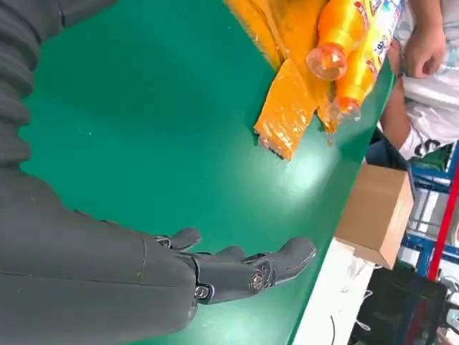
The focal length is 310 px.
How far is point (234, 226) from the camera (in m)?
0.459
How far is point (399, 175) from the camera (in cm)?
73.4
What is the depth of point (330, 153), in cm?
64.7
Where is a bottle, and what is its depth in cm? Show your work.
Position in the image: (321, 57)
Opposite edges: (318, 24), (360, 43)
Size in pixels = sqrt((360 - 318)**2 + (43 - 24)**2) = 46 px
Actual size ~ 7.0 cm
Distance from the camera = focal length * actual size / size in pixels = 310 * 7.0 / 46 = 47.2 cm
